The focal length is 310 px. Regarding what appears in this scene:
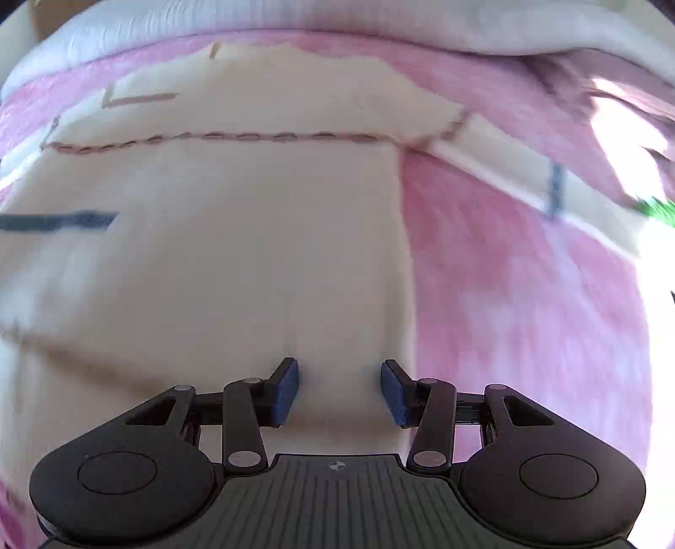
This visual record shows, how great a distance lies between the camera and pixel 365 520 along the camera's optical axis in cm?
4.3

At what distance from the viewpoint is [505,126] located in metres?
0.370

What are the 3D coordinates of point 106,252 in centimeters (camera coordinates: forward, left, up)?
(16.8, 15.5, 2.6)

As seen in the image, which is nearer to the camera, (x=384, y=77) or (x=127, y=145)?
(x=127, y=145)

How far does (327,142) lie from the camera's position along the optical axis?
24.3cm

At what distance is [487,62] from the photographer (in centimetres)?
52.3

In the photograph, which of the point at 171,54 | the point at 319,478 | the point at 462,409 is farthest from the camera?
the point at 171,54

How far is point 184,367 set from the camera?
5.91 inches

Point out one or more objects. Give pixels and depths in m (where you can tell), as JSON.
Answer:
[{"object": "pink blanket", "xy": [527, 317], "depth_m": 0.206}, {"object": "sweater", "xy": [252, 253]}]

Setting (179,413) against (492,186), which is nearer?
(179,413)

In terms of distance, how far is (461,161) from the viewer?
11.70 inches

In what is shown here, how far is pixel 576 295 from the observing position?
22.3 cm

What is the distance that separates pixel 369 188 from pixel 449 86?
1.191ft

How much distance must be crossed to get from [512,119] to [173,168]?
0.479 metres

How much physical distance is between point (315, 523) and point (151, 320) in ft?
0.522

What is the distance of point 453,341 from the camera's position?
191mm

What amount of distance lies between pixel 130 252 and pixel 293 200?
116mm

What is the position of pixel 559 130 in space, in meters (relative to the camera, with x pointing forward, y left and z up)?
(0.412, -0.404, 0.294)
